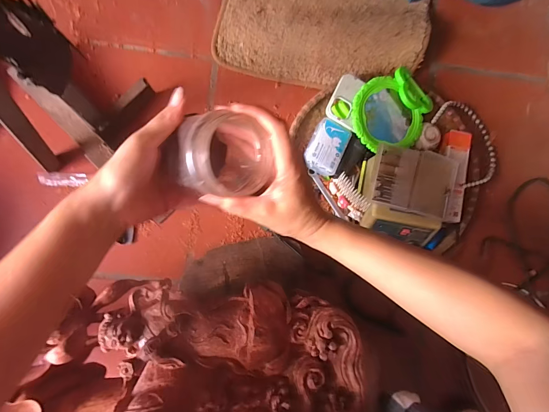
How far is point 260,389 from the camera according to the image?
0.985 ft

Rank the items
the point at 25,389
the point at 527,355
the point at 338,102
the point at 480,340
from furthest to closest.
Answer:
the point at 338,102 > the point at 25,389 > the point at 480,340 > the point at 527,355

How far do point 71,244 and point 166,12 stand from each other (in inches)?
19.98

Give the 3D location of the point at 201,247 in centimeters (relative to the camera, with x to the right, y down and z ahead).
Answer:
(-12.5, 7.2, 54.3)

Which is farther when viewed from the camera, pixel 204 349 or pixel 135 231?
pixel 135 231

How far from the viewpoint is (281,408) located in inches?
11.26

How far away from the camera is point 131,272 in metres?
0.540

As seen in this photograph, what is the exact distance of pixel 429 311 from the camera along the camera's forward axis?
0.295 m

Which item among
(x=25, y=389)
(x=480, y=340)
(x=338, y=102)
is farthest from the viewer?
(x=338, y=102)

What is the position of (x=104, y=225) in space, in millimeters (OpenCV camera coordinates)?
(-141, 16, 262)

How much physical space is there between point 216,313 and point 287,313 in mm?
72

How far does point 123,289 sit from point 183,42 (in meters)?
0.447

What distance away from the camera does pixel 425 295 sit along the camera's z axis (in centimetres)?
29.2

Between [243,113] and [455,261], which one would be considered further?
[455,261]

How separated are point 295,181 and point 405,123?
1.116ft

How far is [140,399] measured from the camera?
11.37 inches

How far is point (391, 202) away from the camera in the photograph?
0.482 metres

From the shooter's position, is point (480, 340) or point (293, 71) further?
point (293, 71)

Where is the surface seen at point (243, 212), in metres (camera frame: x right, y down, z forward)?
(-0.029, 0.006, 0.296)

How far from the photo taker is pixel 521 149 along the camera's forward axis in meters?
0.608

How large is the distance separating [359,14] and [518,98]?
338mm

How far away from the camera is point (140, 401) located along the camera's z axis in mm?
288

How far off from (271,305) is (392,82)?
0.418 metres
